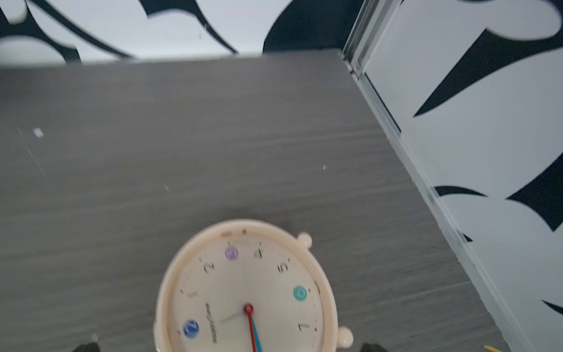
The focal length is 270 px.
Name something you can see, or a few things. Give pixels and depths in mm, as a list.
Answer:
- clock [245,293]: 185 mm

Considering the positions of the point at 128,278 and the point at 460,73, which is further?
the point at 460,73

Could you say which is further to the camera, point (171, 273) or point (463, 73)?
point (463, 73)

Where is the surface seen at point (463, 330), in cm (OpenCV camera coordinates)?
(15.1, 12.3, 24.8)

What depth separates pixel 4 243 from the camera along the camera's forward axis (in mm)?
191

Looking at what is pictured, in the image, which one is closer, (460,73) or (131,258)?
(131,258)

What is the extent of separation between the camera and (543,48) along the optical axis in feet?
0.95

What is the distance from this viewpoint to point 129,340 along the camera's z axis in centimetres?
17.8

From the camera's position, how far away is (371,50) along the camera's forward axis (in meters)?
0.47

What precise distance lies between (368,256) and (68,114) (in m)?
0.35

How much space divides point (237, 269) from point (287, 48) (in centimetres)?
35.5

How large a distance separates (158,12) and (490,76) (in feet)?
1.26

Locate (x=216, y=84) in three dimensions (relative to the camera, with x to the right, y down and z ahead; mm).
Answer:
(-89, -112, 365)

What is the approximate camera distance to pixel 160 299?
157 mm

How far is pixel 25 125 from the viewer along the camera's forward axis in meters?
0.26

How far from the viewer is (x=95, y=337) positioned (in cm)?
17.3

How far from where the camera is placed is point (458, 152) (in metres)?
0.36

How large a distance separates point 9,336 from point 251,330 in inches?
6.92
